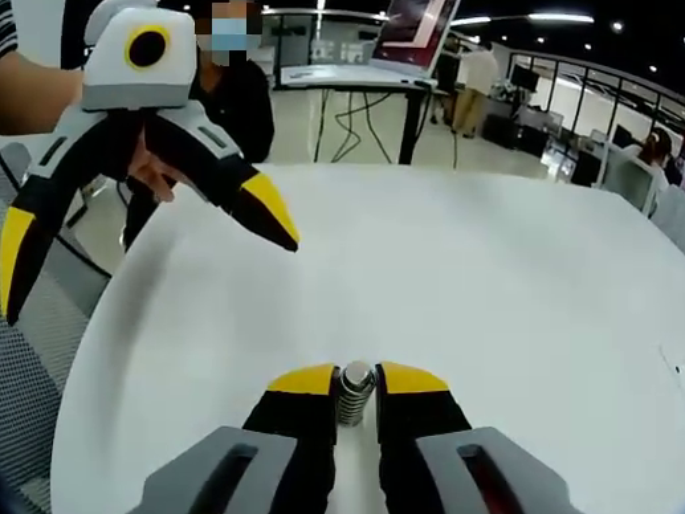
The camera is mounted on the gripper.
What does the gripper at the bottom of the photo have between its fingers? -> It has a small metal spring-like piece between its fingertips.
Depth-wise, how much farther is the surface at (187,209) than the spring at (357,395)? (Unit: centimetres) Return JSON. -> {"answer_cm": 19.9}
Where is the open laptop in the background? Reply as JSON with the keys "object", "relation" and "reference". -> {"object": "laptop", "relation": "on", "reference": "table in the background"}
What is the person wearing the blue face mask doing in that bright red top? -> The top is black, not red.
